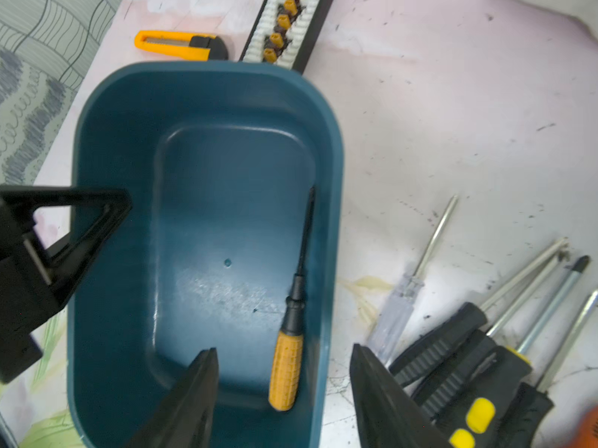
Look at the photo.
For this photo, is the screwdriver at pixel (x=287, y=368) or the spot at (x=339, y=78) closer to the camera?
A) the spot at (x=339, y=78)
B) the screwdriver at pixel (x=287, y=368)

B)

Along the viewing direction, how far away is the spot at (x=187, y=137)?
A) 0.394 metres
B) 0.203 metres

B)

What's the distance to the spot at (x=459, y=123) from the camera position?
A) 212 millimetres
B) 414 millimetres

A)

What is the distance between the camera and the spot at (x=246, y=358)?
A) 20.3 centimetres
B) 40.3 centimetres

A)

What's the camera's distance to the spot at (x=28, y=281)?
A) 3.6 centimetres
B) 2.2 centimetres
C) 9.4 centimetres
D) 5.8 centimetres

C)

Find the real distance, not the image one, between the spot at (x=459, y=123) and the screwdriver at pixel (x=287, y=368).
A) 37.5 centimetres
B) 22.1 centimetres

B)

